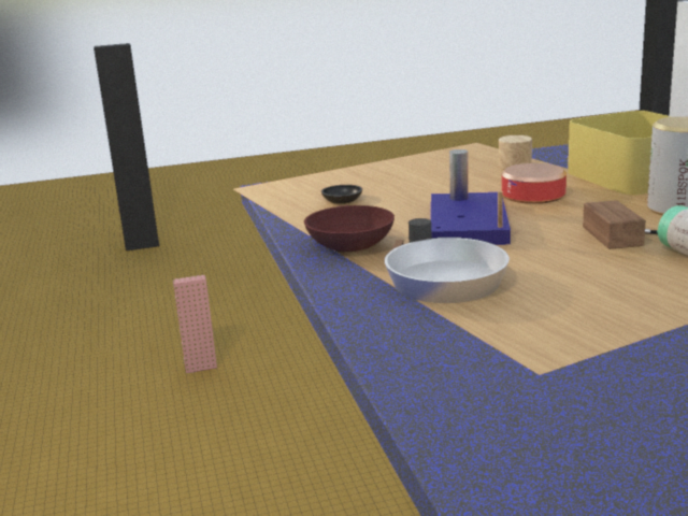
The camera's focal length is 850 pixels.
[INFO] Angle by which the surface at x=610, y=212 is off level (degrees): 0
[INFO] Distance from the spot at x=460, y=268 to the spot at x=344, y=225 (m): 0.189
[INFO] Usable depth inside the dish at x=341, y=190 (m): 0.012
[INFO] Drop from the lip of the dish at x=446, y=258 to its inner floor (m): 0.023
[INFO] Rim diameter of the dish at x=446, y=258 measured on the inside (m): 0.121
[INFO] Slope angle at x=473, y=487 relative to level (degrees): 0
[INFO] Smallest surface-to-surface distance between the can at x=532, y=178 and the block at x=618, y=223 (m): 0.105
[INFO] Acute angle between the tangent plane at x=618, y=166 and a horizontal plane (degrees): 90
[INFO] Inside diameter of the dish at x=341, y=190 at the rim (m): 0.052
